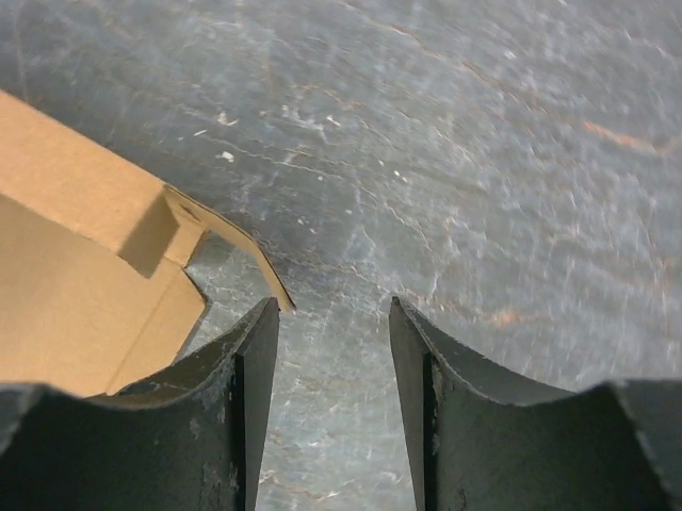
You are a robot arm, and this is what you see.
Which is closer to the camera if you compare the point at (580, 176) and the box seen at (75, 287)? the box seen at (75, 287)
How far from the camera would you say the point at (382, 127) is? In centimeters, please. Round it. 30 cm
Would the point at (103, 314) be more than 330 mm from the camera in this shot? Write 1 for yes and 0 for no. 0
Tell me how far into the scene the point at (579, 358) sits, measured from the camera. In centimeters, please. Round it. 32 cm
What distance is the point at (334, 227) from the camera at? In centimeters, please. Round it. 29 cm
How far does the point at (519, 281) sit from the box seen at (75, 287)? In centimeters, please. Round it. 31 cm
